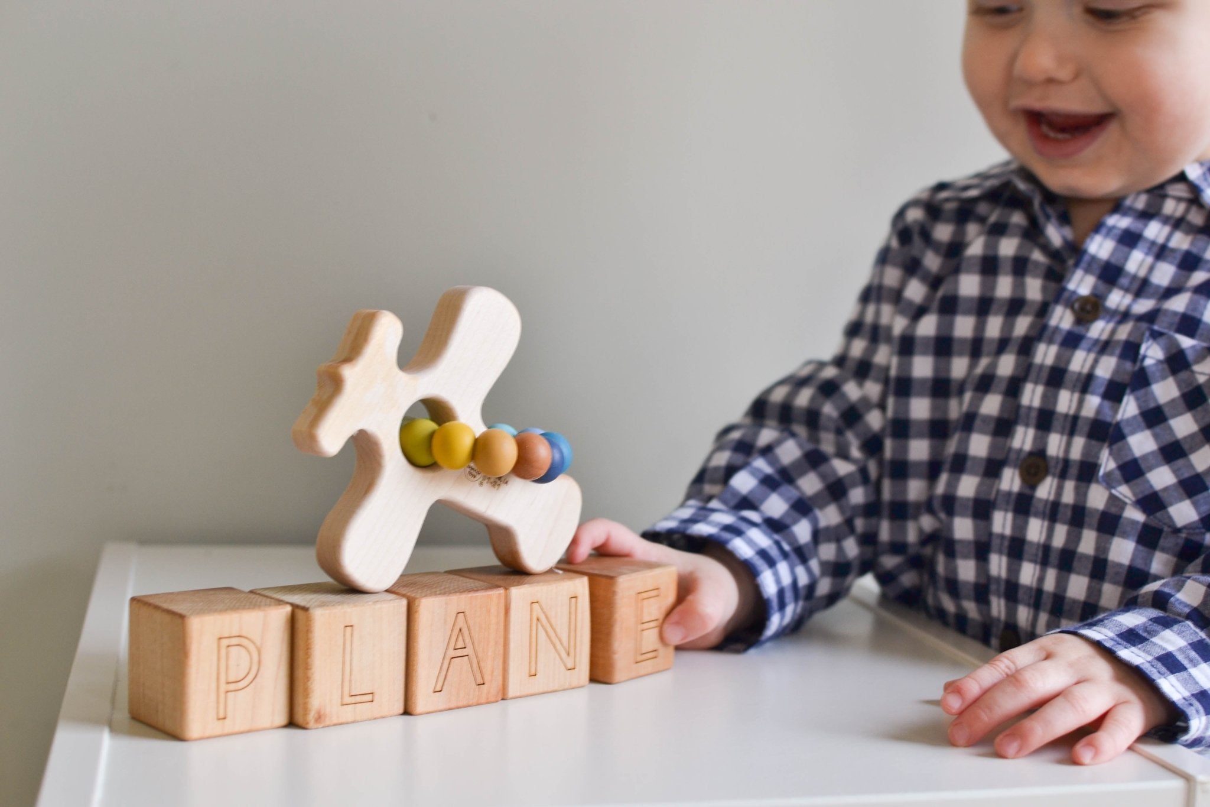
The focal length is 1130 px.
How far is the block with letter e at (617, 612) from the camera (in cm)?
63.2
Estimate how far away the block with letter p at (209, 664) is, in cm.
50.4
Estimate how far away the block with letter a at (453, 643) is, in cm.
56.1
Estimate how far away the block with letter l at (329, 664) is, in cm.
52.9
